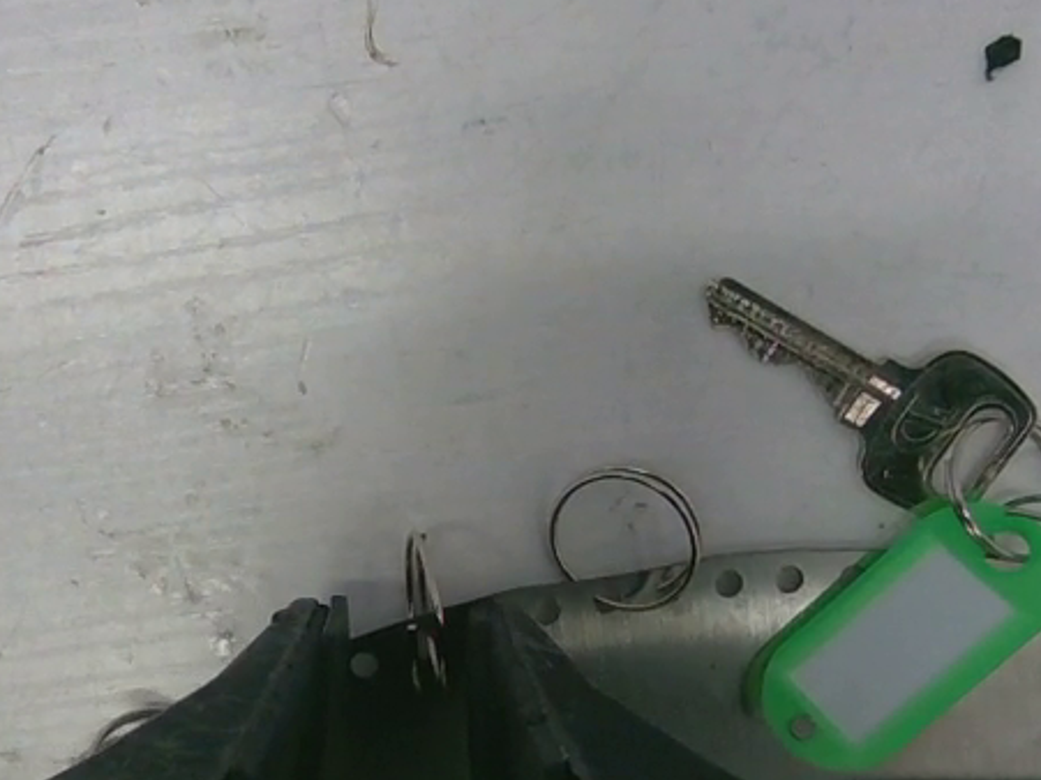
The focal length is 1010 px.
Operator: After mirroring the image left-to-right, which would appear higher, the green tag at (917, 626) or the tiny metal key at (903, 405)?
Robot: The tiny metal key.
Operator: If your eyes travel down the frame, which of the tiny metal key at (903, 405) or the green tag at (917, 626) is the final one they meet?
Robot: The green tag.
